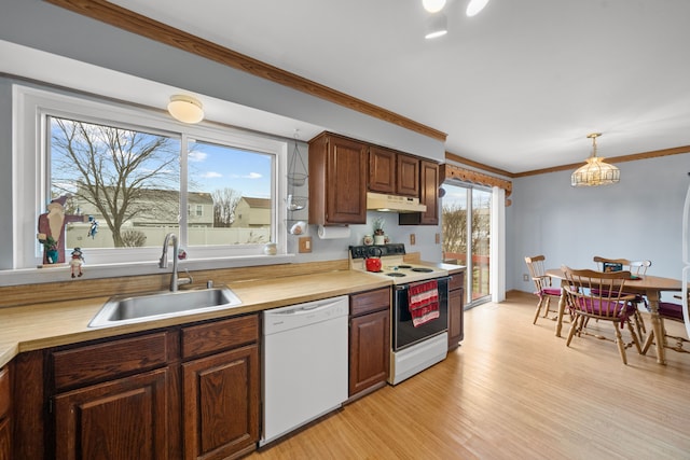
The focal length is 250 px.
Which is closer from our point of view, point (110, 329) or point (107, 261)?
point (110, 329)

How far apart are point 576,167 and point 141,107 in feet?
19.1

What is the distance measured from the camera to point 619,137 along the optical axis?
3.02 m

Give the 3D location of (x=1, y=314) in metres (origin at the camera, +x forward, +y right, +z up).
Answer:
(1.21, -1.64, -0.40)

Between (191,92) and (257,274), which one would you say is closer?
(191,92)

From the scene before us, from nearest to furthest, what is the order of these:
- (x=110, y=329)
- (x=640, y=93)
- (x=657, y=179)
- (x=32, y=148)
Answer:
(x=110, y=329) < (x=32, y=148) < (x=640, y=93) < (x=657, y=179)

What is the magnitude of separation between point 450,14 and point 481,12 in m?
0.15

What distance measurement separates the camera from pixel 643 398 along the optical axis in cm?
192

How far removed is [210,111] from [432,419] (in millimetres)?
2580

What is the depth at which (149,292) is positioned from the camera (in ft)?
5.21

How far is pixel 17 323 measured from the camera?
3.59ft

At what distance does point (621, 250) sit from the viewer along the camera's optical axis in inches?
153

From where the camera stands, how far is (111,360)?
1.07 m

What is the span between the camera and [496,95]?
2.10m

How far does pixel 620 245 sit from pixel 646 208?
1.98 feet

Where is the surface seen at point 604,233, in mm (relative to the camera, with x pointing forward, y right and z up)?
(4043, 4135, -52)

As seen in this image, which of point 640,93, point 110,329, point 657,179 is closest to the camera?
point 110,329

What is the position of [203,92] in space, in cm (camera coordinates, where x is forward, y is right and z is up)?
(151, -85, 82)

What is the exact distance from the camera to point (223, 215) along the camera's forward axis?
6.61 feet

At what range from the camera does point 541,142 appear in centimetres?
322

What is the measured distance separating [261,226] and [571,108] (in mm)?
2981

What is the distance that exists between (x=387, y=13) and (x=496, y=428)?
2.53 m

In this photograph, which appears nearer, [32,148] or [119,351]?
[119,351]
